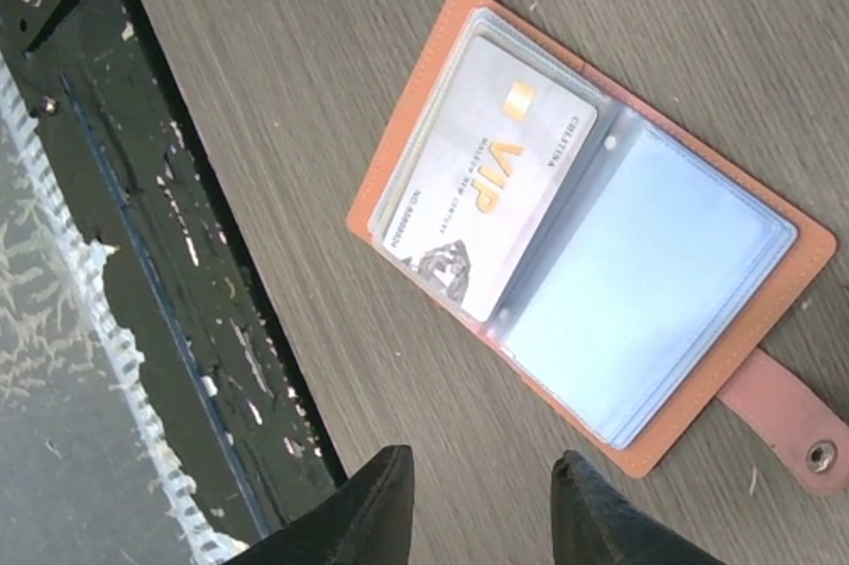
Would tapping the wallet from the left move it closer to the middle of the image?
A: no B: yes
A: no
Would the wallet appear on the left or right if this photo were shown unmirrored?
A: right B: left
A: right
